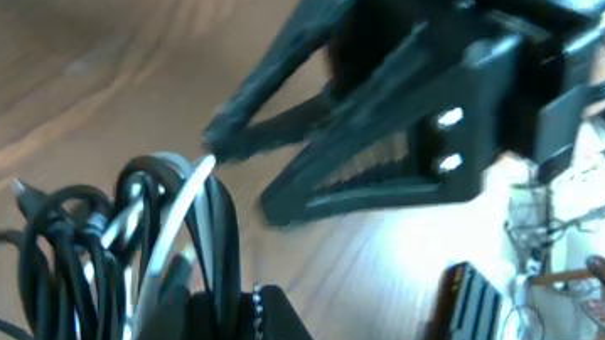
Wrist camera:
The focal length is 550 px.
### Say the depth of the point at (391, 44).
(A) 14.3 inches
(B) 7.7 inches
B

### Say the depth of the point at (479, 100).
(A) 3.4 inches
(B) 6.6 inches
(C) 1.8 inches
B

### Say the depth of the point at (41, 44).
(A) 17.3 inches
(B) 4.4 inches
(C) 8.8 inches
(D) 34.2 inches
A

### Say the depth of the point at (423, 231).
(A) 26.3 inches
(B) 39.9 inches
A

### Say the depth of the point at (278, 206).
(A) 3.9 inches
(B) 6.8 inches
B

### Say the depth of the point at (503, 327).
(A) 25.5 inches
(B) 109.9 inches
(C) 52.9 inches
A

